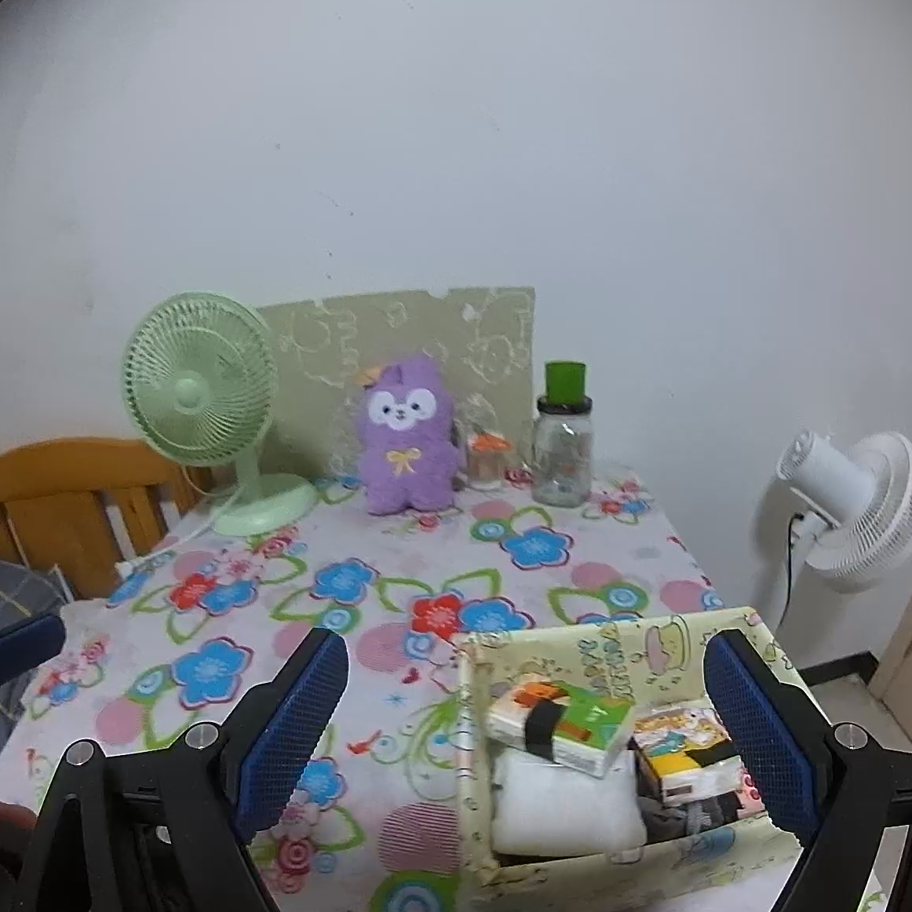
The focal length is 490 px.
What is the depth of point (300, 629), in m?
0.418
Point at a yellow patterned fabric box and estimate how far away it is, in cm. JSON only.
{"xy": [647, 660], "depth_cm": 29.9}
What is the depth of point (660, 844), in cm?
15.9
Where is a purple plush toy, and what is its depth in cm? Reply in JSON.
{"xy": [408, 462], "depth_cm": 61.0}
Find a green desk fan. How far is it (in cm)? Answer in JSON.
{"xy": [198, 362], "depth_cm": 43.5}
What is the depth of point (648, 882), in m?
0.160
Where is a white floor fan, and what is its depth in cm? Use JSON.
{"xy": [870, 497], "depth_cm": 62.7}
